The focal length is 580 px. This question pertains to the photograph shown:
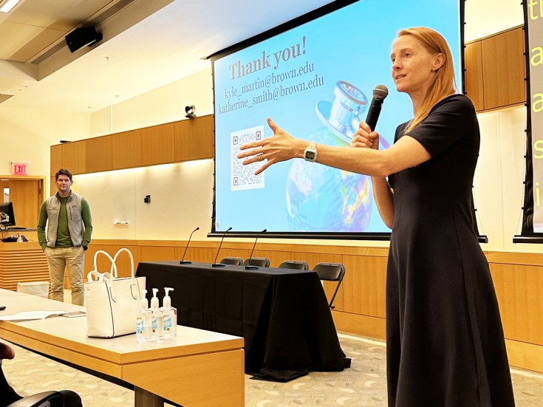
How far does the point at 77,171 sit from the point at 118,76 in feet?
7.63

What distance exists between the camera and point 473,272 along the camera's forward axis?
1389mm

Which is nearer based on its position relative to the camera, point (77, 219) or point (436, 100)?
point (436, 100)

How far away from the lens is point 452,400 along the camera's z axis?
135 cm

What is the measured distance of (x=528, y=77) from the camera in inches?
172

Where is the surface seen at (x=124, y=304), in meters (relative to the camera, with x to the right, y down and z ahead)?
(-0.49, 0.34, 1.90)

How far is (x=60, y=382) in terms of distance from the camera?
393cm

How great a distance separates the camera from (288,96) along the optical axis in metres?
6.70

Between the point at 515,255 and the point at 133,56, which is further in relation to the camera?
the point at 133,56

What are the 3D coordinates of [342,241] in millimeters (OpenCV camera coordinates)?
(765, 408, 6314)

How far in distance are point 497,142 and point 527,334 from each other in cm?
159

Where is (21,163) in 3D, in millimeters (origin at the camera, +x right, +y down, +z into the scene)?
(-4942, -790, 11244)

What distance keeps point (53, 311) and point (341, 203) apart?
3.89 meters

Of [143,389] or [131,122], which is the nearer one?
[143,389]

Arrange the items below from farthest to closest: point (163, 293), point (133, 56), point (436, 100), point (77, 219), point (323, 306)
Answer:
point (133, 56), point (77, 219), point (163, 293), point (323, 306), point (436, 100)

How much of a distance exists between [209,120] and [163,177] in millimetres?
1576

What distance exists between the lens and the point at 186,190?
8722mm

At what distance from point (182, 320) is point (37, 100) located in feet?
24.2

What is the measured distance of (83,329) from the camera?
2052mm

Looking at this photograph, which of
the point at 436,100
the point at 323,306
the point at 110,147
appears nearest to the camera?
the point at 436,100

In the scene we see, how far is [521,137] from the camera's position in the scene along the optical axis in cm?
475

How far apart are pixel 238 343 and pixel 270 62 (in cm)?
552

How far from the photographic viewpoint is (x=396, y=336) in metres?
1.49
